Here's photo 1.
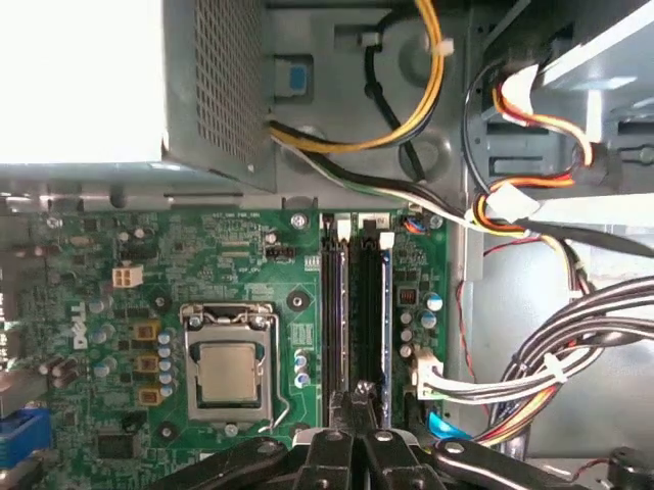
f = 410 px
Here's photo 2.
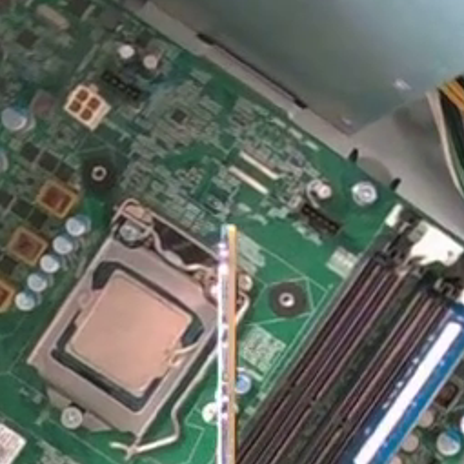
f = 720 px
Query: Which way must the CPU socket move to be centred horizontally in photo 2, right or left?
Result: right
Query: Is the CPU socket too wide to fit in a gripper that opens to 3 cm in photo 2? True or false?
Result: true
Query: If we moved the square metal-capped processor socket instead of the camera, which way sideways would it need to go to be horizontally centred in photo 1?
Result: right
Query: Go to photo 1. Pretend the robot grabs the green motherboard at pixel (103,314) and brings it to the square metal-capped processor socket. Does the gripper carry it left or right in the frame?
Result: right
